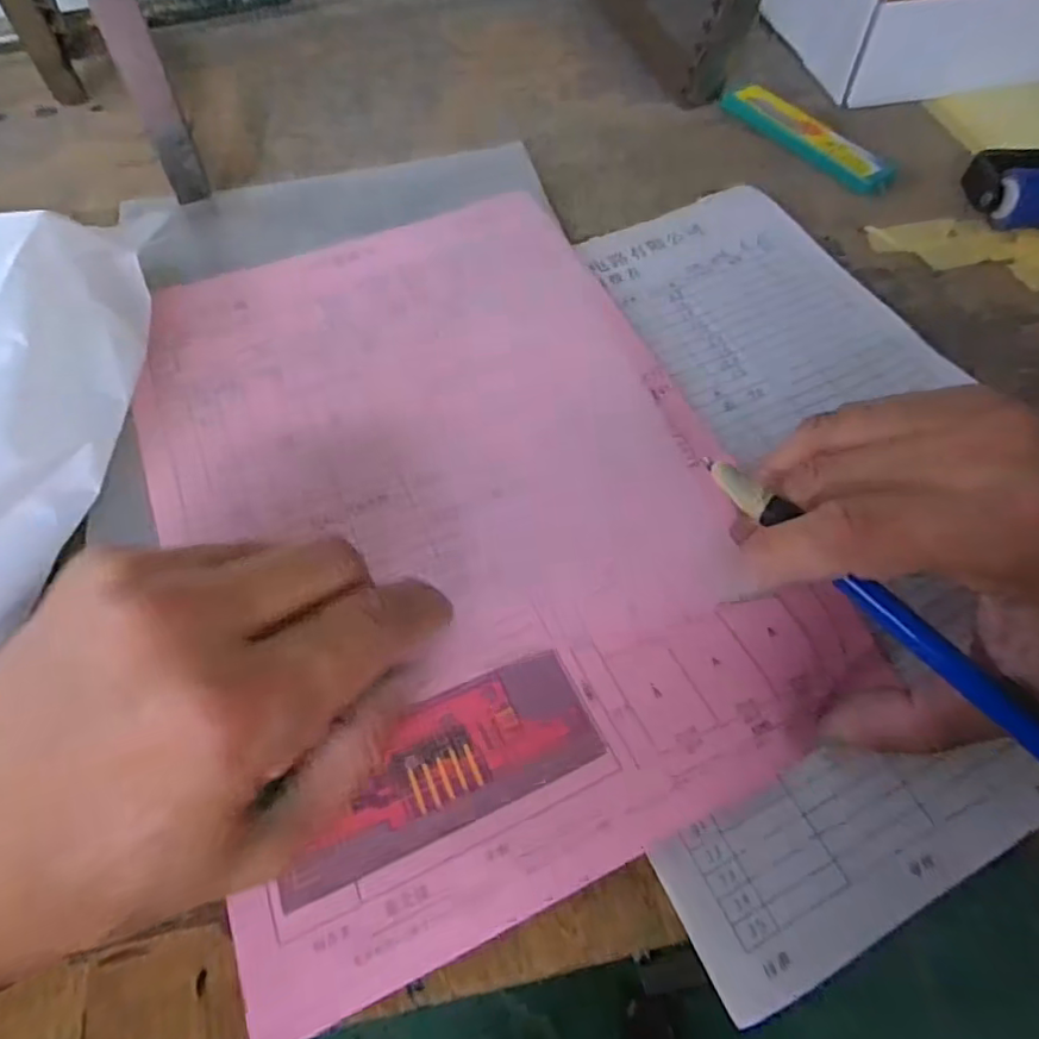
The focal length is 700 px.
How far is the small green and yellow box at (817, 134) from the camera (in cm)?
39.6
